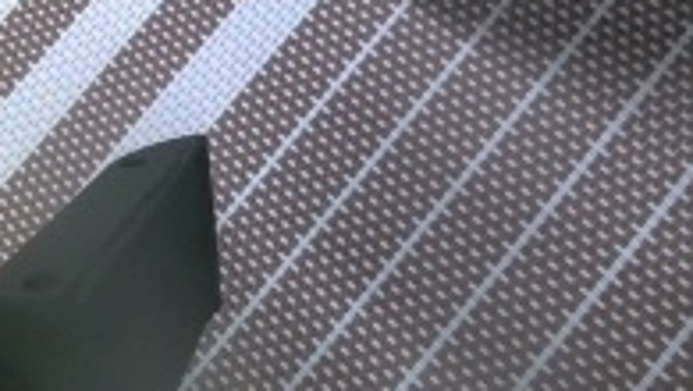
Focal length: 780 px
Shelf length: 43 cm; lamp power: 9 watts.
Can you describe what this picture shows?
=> A dark, angular gripper part juts in at the lower left over a woven brown surface with pale diagonal stripes.
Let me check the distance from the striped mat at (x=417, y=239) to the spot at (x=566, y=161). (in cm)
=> 2.5 cm
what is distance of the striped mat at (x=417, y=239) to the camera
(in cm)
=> 11.8 cm
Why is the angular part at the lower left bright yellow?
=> It isn't yellow; it is a dark greenish-black.
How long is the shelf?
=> 43 cm
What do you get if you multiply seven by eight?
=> Seven times eight is 56.
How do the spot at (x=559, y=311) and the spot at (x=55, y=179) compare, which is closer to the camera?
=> the spot at (x=559, y=311)
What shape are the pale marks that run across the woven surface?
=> They are long, straight stripes running parallel to each other.
